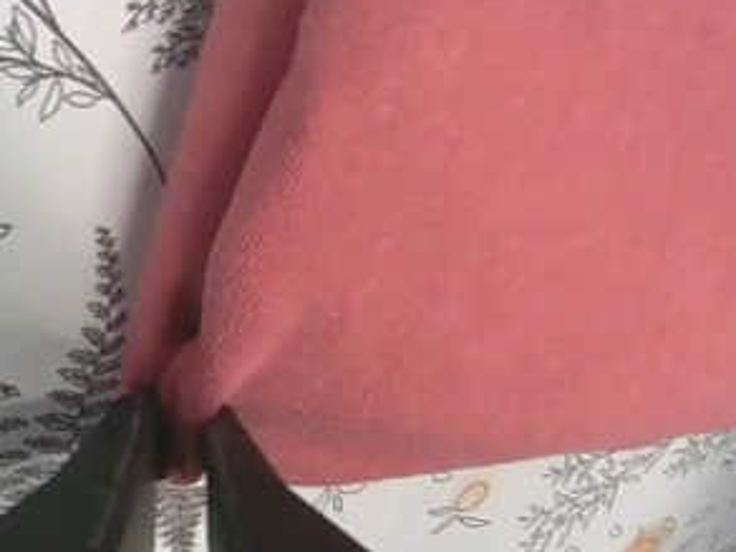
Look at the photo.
Query: I need to know: is the surface at (x=313, y=321) over 0.08 m from the camera?
Options: No | Yes
Result: Yes
Query: distance from the surface at (x=182, y=260) to the surface at (x=548, y=550)?
Options: 0.093 m | 0.055 m | 0.157 m | 0.266 m
Result: 0.157 m
Query: the depth at the surface at (x=283, y=157)?
Options: 0.027 m | 0.045 m | 0.076 m | 0.128 m
Result: 0.128 m
Query: how far away is the surface at (x=34, y=49) from the camera in this shot
Options: 0.032 m | 0.017 m | 0.111 m | 0.060 m
Result: 0.111 m
Query: Check which of the surface at (x=548, y=550) and the surface at (x=701, y=109) is farther from the camera.
Options: the surface at (x=548, y=550) | the surface at (x=701, y=109)
Result: the surface at (x=548, y=550)
Query: Roughly how far is the surface at (x=283, y=157) from the surface at (x=701, y=109) in the actual scene?
Options: 0.081 m | 0.041 m
Result: 0.081 m
